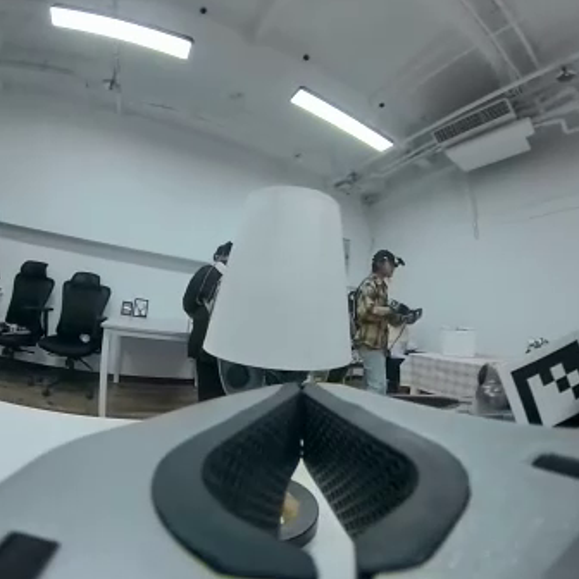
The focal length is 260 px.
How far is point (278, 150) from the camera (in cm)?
332.1
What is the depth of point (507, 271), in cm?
244.4
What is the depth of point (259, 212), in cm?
25.3
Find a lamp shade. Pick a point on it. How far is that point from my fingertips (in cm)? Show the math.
Where the fingertips would meet: pixel (320, 382), depth ≈ 11.0 cm
Lamp shade: pixel (290, 281), depth ≈ 22.6 cm
Forward = object depth − fingertip depth = 22.6 − 11.0 = 11.6 cm
Right of the fingertips ≈ -1.9 cm
Down from the fingertips ≈ -3.7 cm
Total distance = √(forward² + right² + down²) = √(11.6² + (-1.9)² + (-3.7)²) = 12.3 cm
